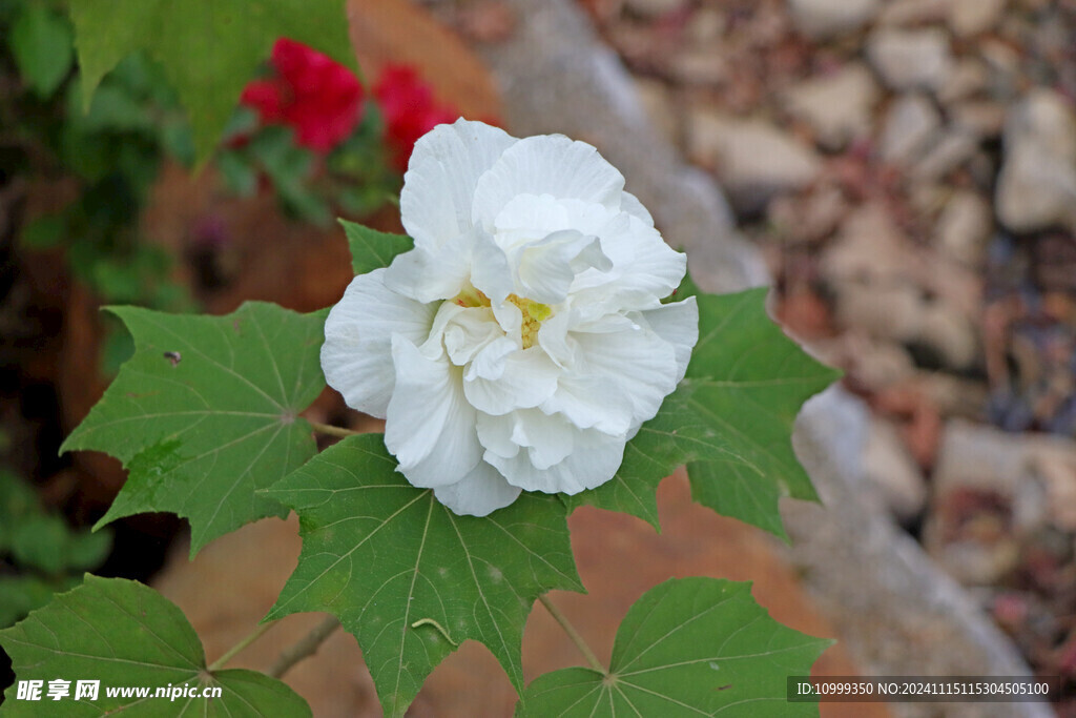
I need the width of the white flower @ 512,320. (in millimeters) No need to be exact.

96 mm

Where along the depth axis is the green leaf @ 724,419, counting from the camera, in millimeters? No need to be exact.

409 mm

